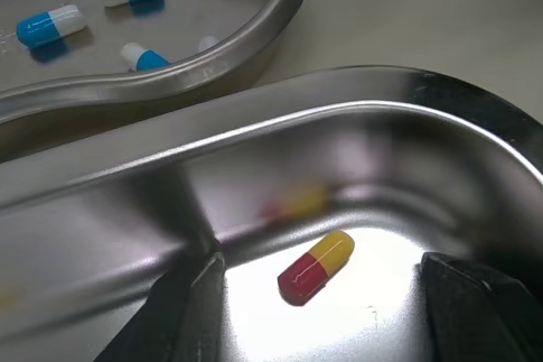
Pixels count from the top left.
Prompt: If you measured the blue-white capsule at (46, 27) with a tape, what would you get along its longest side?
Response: ~1.9 centimetres

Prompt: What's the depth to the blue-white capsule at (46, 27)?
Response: ~12.7 centimetres

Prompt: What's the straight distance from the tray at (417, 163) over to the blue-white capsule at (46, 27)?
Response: ~11.3 centimetres

